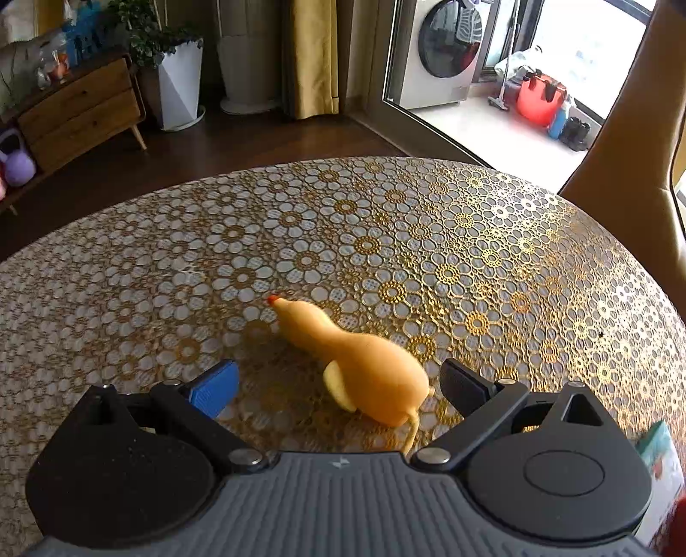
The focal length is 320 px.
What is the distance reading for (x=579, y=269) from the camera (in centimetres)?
25.9

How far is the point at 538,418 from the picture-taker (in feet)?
0.255

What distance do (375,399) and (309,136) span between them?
1.238 m

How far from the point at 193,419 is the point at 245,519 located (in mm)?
39

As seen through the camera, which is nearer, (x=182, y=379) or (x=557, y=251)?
(x=182, y=379)

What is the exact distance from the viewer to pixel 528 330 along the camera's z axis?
0.220 metres

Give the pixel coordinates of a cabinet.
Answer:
[82,112]

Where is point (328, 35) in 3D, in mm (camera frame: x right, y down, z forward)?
(-41, -966, 958)

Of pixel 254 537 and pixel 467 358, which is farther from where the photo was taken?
pixel 467 358

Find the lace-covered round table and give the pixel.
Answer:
[472,240]

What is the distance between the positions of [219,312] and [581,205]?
67.5cm

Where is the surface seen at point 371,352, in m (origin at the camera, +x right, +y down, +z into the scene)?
(0.017, 0.036, 0.172)

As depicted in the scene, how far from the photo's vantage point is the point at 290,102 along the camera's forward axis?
118.8 centimetres

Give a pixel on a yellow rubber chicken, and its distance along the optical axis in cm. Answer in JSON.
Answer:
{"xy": [365, 360], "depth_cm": 16.9}

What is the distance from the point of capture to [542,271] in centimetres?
25.3

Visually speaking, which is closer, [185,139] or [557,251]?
[557,251]

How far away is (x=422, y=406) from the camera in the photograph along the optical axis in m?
0.187

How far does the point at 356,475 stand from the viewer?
0.183 ft

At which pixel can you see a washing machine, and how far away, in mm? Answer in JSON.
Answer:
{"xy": [446, 47], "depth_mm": 1201}

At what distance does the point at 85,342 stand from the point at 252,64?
1343 mm

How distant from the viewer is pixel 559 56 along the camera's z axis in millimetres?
1425
